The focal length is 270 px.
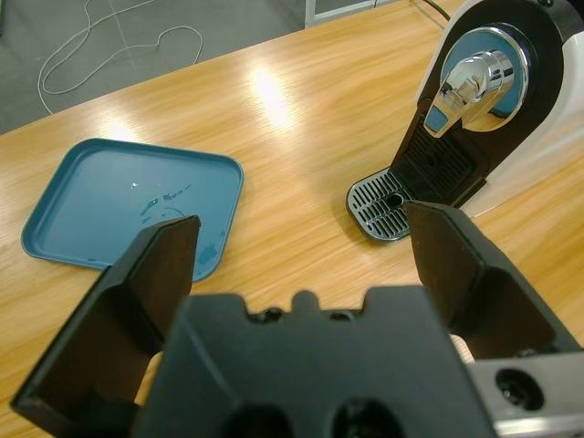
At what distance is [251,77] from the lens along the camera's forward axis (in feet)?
1.388

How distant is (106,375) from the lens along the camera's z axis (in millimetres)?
69

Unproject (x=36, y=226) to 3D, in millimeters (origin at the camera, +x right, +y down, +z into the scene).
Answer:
(-314, -12, 320)

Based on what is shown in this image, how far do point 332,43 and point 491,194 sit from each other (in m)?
0.367

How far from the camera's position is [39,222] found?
0.322 metres

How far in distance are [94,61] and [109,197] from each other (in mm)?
1800

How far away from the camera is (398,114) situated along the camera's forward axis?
1.295 feet

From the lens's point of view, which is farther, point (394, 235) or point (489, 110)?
point (394, 235)

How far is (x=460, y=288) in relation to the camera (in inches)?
3.21

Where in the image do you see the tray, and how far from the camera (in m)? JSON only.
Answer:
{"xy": [109, 205], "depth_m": 0.335}

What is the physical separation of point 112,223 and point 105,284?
30.7 cm

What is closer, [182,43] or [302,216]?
[302,216]

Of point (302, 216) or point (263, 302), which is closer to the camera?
point (263, 302)

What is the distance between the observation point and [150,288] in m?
0.083

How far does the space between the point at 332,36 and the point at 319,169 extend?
0.907 ft

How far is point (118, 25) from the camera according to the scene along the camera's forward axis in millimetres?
1664

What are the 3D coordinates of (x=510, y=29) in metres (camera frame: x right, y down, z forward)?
(0.124, -0.121, 0.153)

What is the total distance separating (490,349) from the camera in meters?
0.076
